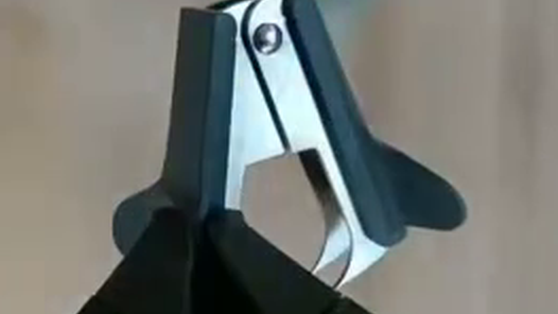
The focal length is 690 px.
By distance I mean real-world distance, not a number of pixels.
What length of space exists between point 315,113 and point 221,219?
0.130 ft

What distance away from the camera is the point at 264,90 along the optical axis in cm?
12.8

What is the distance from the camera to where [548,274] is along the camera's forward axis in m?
0.206

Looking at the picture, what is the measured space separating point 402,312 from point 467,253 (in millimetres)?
24

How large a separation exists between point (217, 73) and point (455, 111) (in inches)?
3.91

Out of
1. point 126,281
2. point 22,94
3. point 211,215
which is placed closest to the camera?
point 126,281

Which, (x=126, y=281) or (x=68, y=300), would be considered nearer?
(x=126, y=281)

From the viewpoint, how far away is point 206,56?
4.66 inches

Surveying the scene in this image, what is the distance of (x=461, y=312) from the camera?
206mm

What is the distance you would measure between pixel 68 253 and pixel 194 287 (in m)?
0.120

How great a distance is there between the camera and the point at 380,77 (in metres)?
0.197

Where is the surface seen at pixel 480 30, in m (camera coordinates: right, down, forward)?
(0.053, -0.034, 0.197)

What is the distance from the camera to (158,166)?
19.6cm

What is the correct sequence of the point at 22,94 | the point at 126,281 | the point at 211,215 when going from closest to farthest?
1. the point at 126,281
2. the point at 211,215
3. the point at 22,94

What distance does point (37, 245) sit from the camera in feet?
0.647

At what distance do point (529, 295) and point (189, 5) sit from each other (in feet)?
0.403

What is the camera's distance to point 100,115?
19.4 cm

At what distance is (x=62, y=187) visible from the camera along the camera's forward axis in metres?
0.195

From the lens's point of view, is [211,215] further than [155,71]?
No

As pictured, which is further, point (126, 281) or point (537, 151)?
point (537, 151)

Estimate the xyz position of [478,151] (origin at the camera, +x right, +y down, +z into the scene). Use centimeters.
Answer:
(5.2, -0.2, 20.1)

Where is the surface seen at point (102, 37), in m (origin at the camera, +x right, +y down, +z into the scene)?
(-0.050, -0.034, 0.191)

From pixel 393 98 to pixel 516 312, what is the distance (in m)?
0.068
